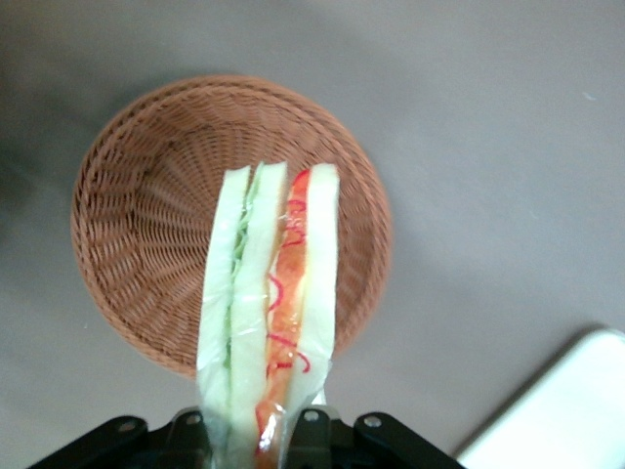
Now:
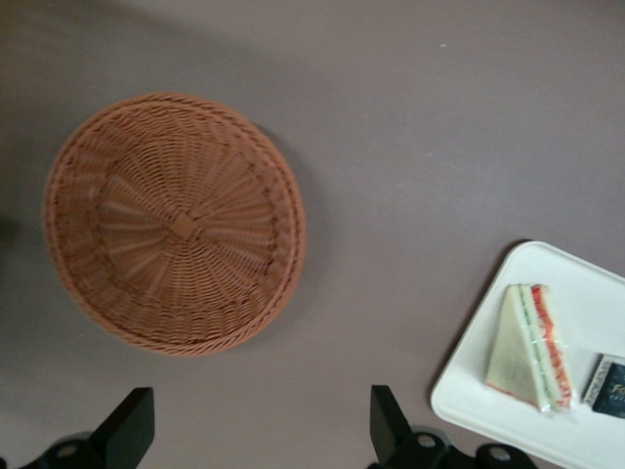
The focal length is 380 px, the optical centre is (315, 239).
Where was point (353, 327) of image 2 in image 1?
[394, 379]
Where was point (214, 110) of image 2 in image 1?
[316, 117]
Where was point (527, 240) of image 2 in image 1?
[604, 328]
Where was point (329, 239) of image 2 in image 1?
[396, 283]
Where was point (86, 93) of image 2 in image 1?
[152, 49]
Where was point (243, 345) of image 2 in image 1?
hidden
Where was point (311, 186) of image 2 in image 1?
[392, 221]
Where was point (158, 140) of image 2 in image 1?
[231, 129]
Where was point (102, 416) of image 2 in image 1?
[91, 415]
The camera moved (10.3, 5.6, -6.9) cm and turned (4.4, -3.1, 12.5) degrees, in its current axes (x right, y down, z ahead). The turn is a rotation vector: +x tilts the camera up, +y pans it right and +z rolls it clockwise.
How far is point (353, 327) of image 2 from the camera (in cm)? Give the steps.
Same point in image 1: (394, 379)
Lens distortion: small
Corrected for the turn = (394, 379) rotated by (-4.4, 3.1, -12.5) degrees = (452, 391)
Shift in x = 452 - 353 = 99 px
Pixels from centre = 452 - 315 = 137 px
Depth = (focal length × move right - pixels from centre × move ahead) / shift = (380 × 10.3 - 137 × (-6.9)) / 99 = (3914 - (-945.3)) / 99 = 4859.3 / 99 = 49.1 cm
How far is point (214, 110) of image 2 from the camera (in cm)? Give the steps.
Same point in image 1: (316, 117)
Lens distortion: small
Corrected for the turn = (316, 117) rotated by (-4.4, 3.1, -12.5) degrees = (313, 149)
Shift in x = 313 - 214 = 99 px
Pixels from centre = 313 - 315 = -2 px
Depth = (focal length × move right - pixels from centre × move ahead) / shift = (380 × 10.3 - (-2) × (-6.9)) / 99 = (3914 - 13.8) / 99 = 3900.2 / 99 = 39.4 cm
